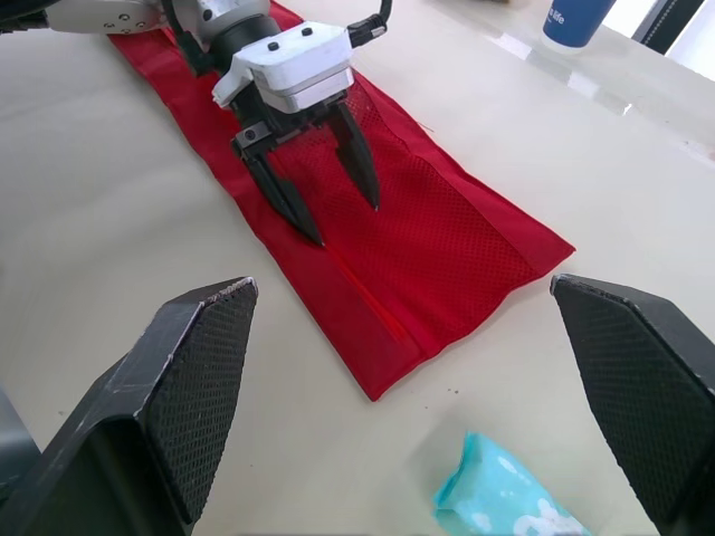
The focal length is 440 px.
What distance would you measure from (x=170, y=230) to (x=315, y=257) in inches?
3.91

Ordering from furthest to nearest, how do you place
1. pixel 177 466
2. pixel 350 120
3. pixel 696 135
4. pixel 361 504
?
pixel 696 135 → pixel 350 120 → pixel 361 504 → pixel 177 466

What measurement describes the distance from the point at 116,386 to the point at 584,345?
0.085 meters

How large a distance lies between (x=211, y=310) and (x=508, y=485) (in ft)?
0.615

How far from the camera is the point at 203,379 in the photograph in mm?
72

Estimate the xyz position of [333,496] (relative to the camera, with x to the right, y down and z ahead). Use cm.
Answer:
(-1.3, 11.3, 21.3)

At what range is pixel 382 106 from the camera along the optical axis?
0.402 m

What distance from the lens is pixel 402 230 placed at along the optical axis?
315 mm

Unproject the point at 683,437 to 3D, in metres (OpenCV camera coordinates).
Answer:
(0.047, 0.024, 0.062)

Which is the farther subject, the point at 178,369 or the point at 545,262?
the point at 545,262

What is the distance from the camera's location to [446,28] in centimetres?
53.0

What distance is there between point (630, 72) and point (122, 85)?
1.915ft

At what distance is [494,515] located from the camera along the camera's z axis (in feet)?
0.649

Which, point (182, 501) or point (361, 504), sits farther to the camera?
point (361, 504)

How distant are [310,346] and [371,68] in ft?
1.032

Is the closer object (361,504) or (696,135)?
(361,504)

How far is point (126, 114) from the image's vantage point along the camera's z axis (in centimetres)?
35.4

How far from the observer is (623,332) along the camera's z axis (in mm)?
74

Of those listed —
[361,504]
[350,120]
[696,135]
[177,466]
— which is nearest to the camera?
[177,466]

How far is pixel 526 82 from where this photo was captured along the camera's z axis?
0.486 m

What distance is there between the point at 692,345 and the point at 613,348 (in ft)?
0.045

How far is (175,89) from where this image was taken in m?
0.370

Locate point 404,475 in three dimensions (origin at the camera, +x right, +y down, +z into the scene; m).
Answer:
(0.024, 0.108, 0.224)
